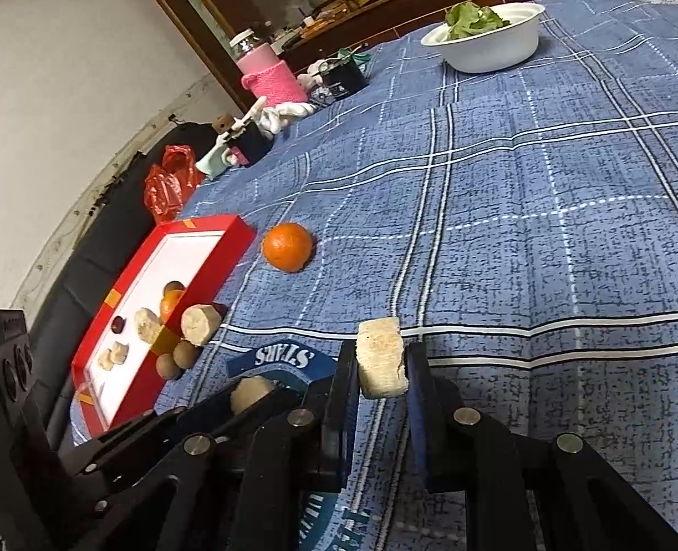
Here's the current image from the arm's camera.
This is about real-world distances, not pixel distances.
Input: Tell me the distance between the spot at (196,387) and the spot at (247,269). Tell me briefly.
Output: Around 4.3 inches, point to point.
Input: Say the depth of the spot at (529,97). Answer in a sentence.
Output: The spot at (529,97) sits about 8.7 inches away.
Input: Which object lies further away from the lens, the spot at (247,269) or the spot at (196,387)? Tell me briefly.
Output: Probably the spot at (247,269).
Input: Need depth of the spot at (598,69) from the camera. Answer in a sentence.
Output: The depth is 7.8 inches.
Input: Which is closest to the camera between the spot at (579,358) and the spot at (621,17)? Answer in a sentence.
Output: The spot at (579,358) is nearer.
